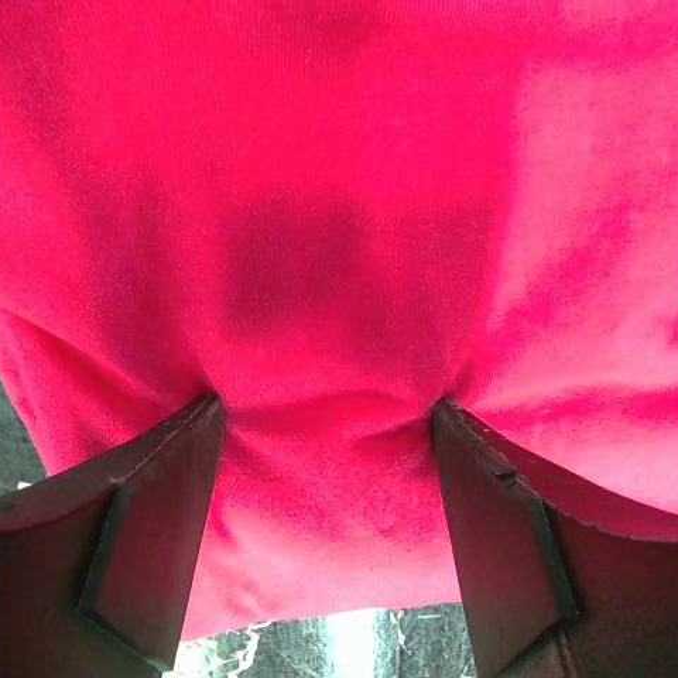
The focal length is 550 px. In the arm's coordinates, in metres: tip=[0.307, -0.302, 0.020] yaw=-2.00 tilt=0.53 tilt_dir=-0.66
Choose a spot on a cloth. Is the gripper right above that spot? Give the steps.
Cloth: pixel (338, 215)
Spot straight below the gripper: (322, 415)
Gap right in the image: about 0.002 m
Gap up in the image: about 0.054 m
Image right, in the arm's axes = (cos(yaw), sin(yaw)) = (cos(-2.00), sin(-2.00)) = (-0.416, -0.909)
Image up, in the arm's axes = (-sin(yaw), cos(yaw)) = (0.909, -0.416)
Move = gap right * image right + gap up * image up = 0.002 * (-0.416, -0.909) + 0.054 * (0.909, -0.416) = (0.048, -0.024) m
New position = tip + move = (0.307, -0.302) + (0.048, -0.024) = (0.355, -0.326) m
Length of the move = sqrt(0.048^2 + (-0.024)^2) = 0.054 m
Lined up (within 0.02 m)? 0.054 >= 0.02, so no
